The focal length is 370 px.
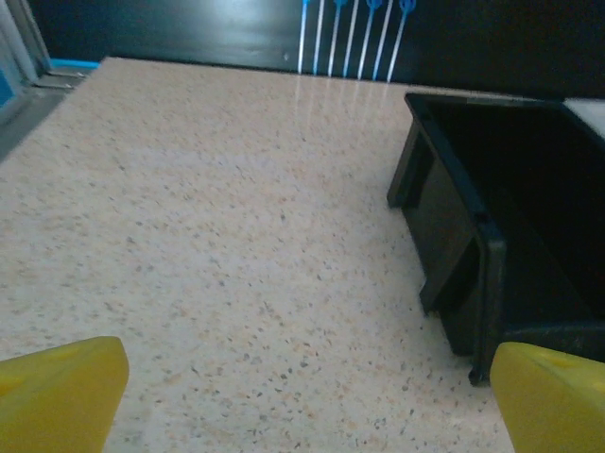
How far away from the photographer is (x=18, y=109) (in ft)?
1.24

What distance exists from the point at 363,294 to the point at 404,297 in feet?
0.08

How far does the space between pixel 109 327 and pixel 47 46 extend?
0.41 metres

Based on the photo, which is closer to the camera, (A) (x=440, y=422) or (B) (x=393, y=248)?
(A) (x=440, y=422)

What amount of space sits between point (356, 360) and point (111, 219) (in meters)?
0.19

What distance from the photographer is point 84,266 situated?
224 mm

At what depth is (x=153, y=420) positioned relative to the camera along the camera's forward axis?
0.551 feet

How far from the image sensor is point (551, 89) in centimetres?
46.0

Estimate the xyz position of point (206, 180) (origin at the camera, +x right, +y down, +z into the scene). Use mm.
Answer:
(-76, -36, 290)

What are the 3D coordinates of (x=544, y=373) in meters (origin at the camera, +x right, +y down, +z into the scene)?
(0.049, 0.030, 0.074)

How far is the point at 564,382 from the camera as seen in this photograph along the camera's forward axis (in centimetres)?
6.9

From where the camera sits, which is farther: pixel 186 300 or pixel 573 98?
pixel 573 98

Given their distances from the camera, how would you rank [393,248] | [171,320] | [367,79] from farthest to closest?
[367,79] > [393,248] > [171,320]

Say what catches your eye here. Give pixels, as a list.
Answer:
- black bin (510, 237)

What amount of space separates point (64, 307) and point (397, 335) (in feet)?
0.62

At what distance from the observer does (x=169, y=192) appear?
0.28 metres

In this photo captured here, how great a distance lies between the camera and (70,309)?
0.20 metres

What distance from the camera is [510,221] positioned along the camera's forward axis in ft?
0.93
